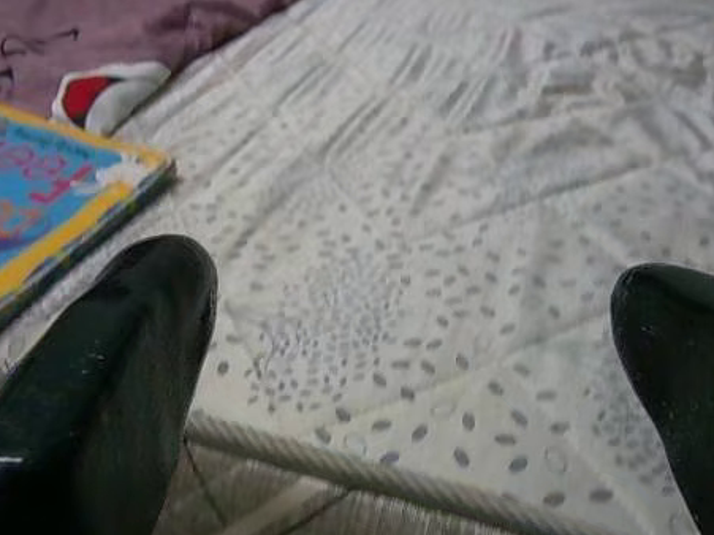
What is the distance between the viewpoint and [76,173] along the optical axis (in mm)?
412

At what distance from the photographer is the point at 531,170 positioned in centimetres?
42.3

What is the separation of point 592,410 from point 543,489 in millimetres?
45

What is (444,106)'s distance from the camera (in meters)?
0.500

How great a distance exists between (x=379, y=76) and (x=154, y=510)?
0.514 metres

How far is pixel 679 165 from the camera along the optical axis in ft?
1.383

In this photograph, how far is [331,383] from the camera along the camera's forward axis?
28.9 cm

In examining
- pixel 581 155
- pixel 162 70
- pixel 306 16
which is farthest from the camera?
pixel 306 16

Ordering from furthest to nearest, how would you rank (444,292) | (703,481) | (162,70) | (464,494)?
(162,70) > (444,292) > (464,494) > (703,481)

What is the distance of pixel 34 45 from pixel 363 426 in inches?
18.55

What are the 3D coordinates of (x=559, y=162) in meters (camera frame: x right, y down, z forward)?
(0.138, -0.072, 0.429)

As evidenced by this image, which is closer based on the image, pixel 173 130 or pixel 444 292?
pixel 444 292

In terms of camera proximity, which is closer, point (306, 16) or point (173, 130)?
point (173, 130)

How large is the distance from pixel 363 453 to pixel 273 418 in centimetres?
4.3

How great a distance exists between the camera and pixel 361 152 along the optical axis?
1.472ft

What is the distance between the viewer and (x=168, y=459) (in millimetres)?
84

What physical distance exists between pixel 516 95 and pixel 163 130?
0.281 metres

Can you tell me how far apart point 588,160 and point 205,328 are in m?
0.383

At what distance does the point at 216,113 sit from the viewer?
1.672ft

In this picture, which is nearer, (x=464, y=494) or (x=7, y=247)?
(x=464, y=494)

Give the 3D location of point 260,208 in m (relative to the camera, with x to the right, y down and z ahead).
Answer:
(-0.060, -0.038, 0.401)

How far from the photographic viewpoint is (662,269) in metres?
0.092

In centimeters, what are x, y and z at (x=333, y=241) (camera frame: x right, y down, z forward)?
(-1.4, -1.6, 37.1)
